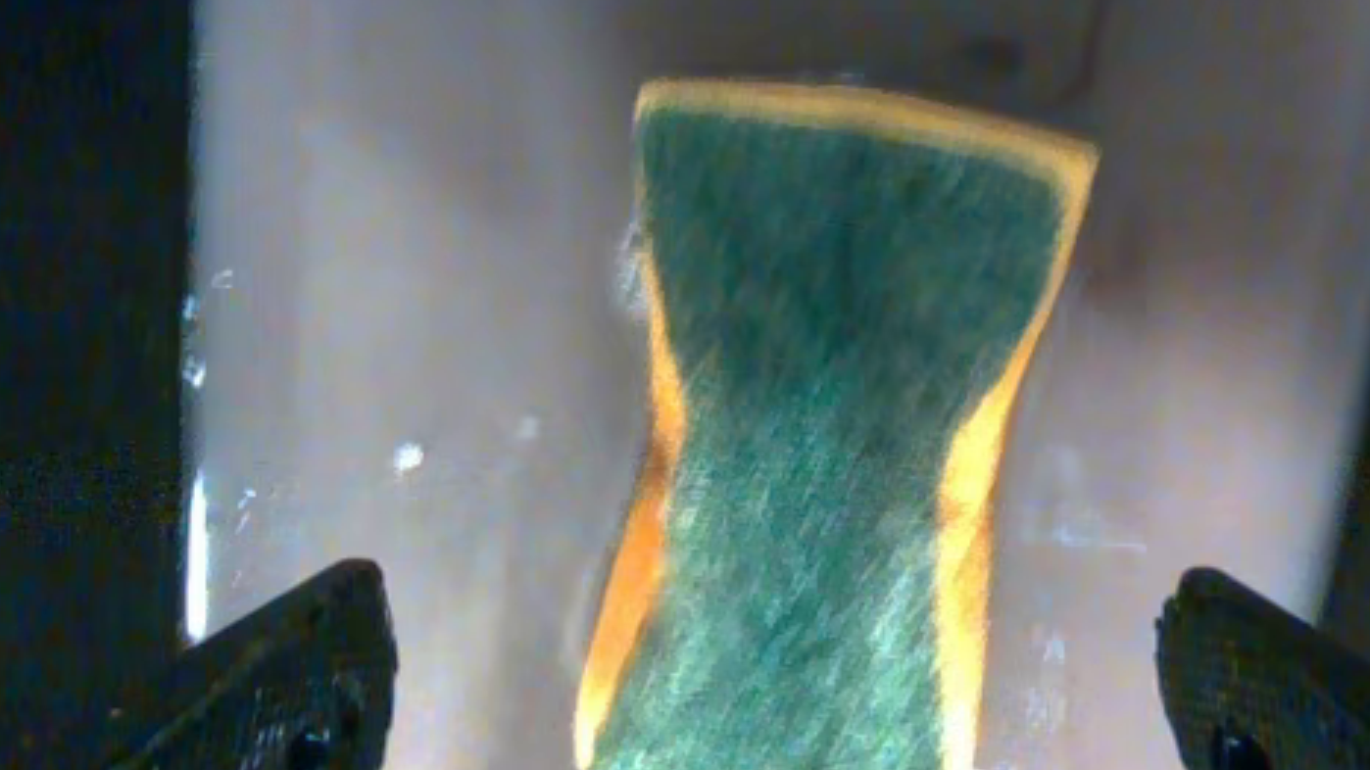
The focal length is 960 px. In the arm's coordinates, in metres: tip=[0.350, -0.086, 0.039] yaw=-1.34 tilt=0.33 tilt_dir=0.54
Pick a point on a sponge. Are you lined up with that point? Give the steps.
Sponge: pixel (859, 213)
Spot straight below the gripper: (787, 539)
Gap right in the image ≈ 0.007 m
Gap up in the image ≈ 0.039 m
Image right, in the arm's axes = (cos(yaw), sin(yaw)) = (cos(-1.34), sin(-1.34)) = (0.229, -0.973)
Image up, in the arm's axes = (-sin(yaw), cos(yaw)) = (0.973, 0.229)
Move = gap right × image right + gap up × image up = 0.007 × (0.229, -0.973) + 0.039 × (0.973, 0.229) = (0.040, 0.002) m
Target = tip + move = (0.350, -0.086) + (0.040, 0.002) = (0.390, -0.084) m
Length of the move = √(0.040² + 0.002²) = 0.040 m
Lined up (within 0.02 m)? 0.040 ≥ 0.02, so no
